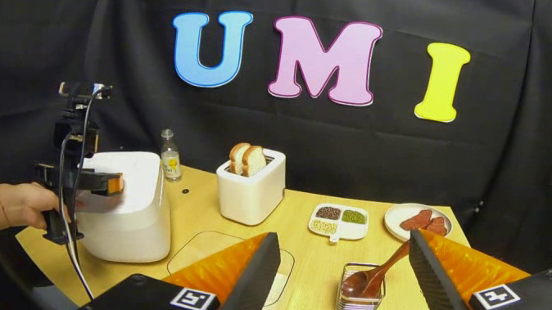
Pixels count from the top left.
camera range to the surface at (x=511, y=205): 65.0 cm
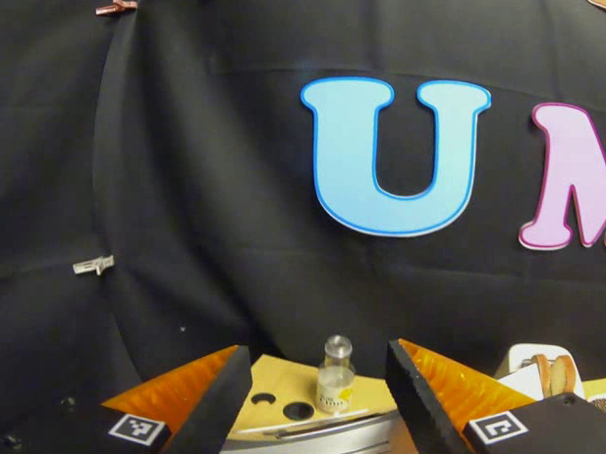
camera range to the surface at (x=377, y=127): 47.9 cm
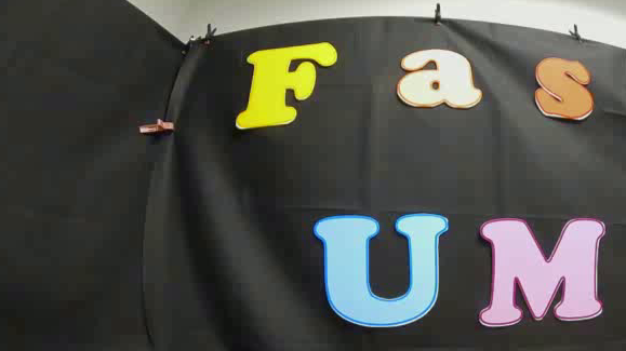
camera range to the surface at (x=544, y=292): 64.8 cm
